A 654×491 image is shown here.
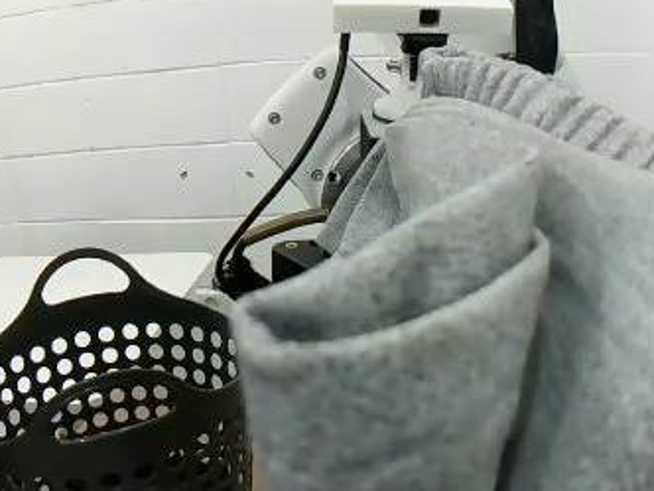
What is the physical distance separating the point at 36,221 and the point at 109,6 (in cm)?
58.9

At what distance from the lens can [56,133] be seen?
1.69 meters

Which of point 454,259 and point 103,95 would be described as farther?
point 103,95

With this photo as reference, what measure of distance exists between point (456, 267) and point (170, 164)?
5.440 ft

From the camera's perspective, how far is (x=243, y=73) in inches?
63.41

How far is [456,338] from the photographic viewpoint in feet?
0.22

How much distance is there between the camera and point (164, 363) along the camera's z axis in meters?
0.64

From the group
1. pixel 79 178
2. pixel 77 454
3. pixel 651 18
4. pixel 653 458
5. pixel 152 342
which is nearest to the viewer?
pixel 653 458

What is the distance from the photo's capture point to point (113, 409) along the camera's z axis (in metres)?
0.61

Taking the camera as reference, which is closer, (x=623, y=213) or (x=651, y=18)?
(x=623, y=213)

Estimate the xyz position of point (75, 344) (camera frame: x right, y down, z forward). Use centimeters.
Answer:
(-23.4, 9.1, 63.2)

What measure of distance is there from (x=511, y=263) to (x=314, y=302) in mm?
21

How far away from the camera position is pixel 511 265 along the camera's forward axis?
7.4 centimetres

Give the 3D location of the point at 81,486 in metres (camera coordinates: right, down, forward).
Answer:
(-0.159, 0.156, 0.425)

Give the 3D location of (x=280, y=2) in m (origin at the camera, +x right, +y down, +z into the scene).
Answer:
(-0.103, -0.555, 1.567)

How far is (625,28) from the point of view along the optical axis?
1505 mm

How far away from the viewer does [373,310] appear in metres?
0.07

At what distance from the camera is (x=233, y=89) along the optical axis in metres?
1.62

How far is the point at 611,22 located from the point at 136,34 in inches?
43.88

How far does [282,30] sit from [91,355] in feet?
3.67

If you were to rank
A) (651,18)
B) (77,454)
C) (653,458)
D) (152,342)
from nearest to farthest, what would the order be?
1. (653,458)
2. (77,454)
3. (152,342)
4. (651,18)

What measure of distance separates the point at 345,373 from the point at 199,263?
122.8cm

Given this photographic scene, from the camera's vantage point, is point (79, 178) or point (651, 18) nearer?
point (651, 18)
